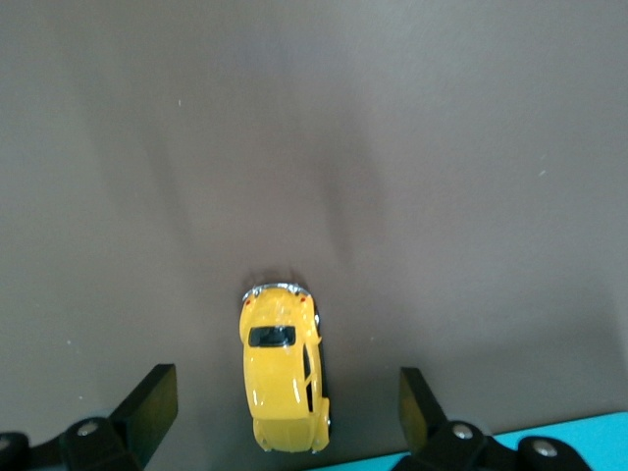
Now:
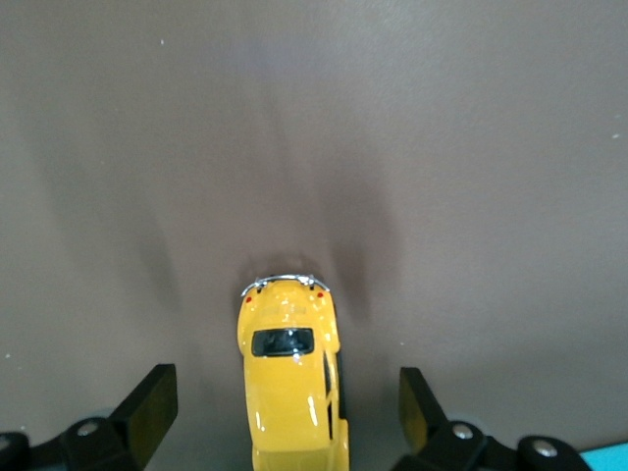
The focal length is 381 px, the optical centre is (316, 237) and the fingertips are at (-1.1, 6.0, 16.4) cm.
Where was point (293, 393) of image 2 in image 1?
[281, 376]
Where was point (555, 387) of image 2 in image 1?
[500, 376]
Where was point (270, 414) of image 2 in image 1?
[264, 392]
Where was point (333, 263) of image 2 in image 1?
[315, 273]
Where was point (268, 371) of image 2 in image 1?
[261, 358]
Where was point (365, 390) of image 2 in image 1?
[343, 374]
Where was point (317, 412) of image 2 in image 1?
[299, 391]
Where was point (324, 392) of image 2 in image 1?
[303, 376]
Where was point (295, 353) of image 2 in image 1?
[280, 345]
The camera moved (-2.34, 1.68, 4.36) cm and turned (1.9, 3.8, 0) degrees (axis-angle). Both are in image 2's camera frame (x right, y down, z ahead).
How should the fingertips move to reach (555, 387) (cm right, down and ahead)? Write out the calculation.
Match in image 1: (500, 376)
Lens distortion: small
Without the rotation = (500, 376) rotated by (-1.9, -3.8, 0) degrees = (472, 386)
Disparity in x = 472 - 555 = -83 px
Pixels from centre = 472 - 316 = 156 px
Depth = (focal length × move right - pixels from centre × move ahead) / disparity = (381 × (-2.34) - 156 × 4.36) / (-83) = (-891.54 - 680.16) / (-83) = -1571.7 / (-83) = 18.9 cm
Right of the camera ≈ 12.0 cm
Down from the camera ≈ 7.5 cm
From the fingertips = (right, down, depth) - fingertips = (12.0, 7.5, 18.9) - (-1.1, 6.0, 16.4) = (13.1, 1.5, 2.5) cm
Is that point where the fingertips would close? no
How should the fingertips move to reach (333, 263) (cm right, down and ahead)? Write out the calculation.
Match in image 1: (315, 273)
Lens distortion: small
Without the rotation = (315, 273) rotated by (-1.9, -3.8, 0) degrees = (290, 286)
Disparity in x = 290 - 333 = -43 px
Pixels from centre = 290 - 316 = -26 px
Depth = (focal length × move right - pixels from centre × move ahead) / disparity = (381 × (-2.34) - (-26) × 4.36) / (-43) = (-891.54 - (-113.36)) / (-43) = -778.18 / (-43) = 18.1 cm
Right of the camera = (x - centre x) × depth / focal length = (333 - 316) × 18.1 / 381 = 0.8 cm
Down from the camera = (y - centre y) × depth / focal length = (263 - 237) × 18.1 / 381 = 1.2 cm
From the fingertips = (right, down, depth) - fingertips = (0.8, 1.2, 18.1) - (-1.1, 6.0, 16.4) = (1.9, -4.8, 1.7) cm
Is that point where the fingertips would close? no
